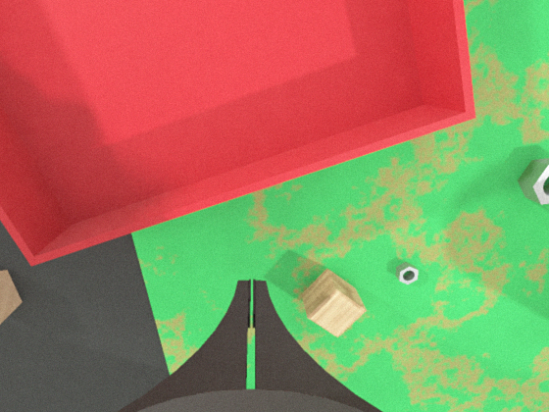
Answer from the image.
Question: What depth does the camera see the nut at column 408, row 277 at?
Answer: Approximately 0.186 m.

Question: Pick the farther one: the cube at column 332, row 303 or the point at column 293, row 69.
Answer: The cube at column 332, row 303.

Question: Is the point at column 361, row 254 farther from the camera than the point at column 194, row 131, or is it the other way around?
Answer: The point at column 361, row 254.

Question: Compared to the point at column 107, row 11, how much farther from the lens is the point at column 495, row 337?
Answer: Approximately 0.079 m.

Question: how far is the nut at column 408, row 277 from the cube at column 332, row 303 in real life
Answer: Approximately 0.049 m.

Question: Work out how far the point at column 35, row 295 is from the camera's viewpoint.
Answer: Approximately 0.177 m.

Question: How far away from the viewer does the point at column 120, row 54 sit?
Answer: Approximately 0.136 m.

